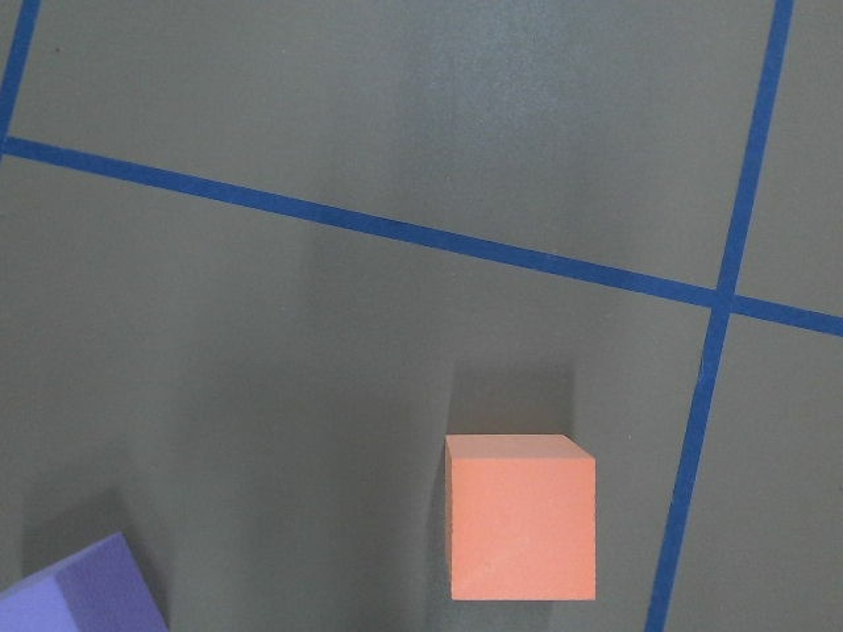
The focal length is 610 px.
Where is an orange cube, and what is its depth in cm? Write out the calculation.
Location: (519, 490)
Edge pixels: (447, 517), (594, 517)
Span in the image = 594 - 447 = 147 px
Physical span ≈ 6.4 cm
Distance = focal length × physical span / span in the image = 610 × 6.4 / 147 = 26.6 cm
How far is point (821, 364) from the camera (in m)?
0.33
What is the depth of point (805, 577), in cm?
32.3
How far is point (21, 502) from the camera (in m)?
0.33
